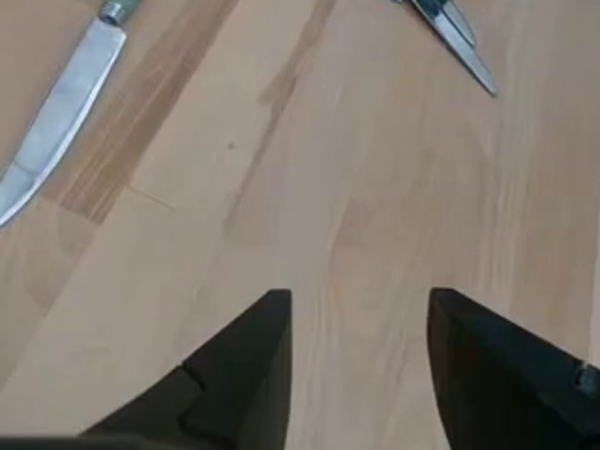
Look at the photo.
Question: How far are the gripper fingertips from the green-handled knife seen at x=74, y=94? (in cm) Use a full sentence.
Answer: Measured from the fingertips, the green-handled knife seen at x=74, y=94 is 20.1 centimetres away.

